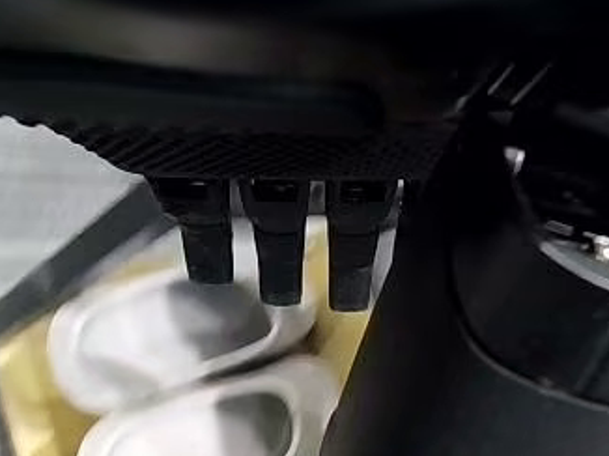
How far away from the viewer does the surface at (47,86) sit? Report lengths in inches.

2.4 in from the camera.

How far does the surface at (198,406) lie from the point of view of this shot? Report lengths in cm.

Roughly 37.9 cm from the viewpoint.

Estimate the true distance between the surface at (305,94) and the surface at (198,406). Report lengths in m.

My estimate is 0.355 m.

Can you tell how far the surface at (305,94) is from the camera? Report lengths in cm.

Roughly 5.8 cm.

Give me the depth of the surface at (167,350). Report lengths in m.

Maybe 0.381 m.

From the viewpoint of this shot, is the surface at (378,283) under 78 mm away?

No.

